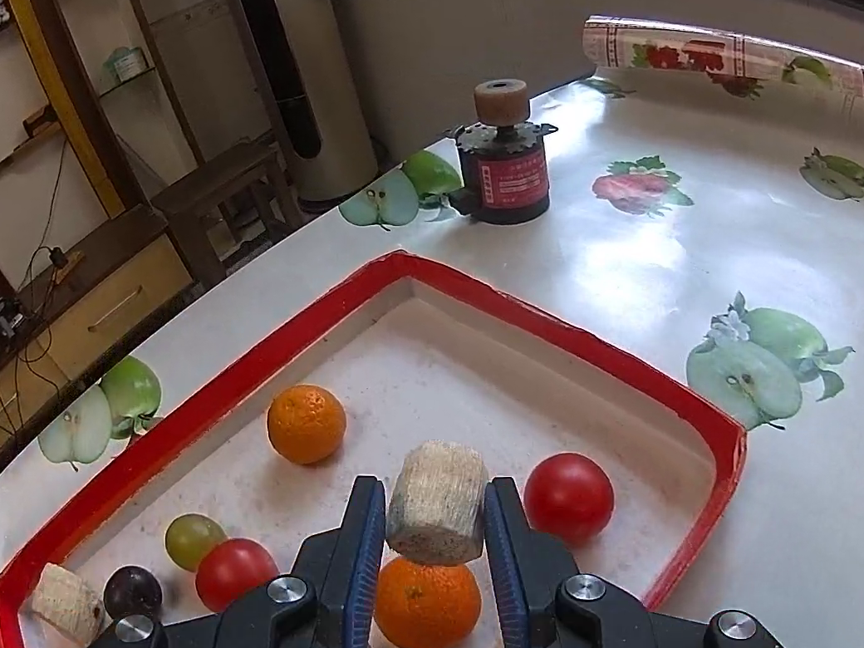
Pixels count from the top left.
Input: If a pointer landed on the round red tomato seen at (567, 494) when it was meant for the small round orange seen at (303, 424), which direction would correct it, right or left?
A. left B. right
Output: A. left
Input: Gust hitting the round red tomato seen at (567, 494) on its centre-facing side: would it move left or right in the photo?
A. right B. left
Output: A. right
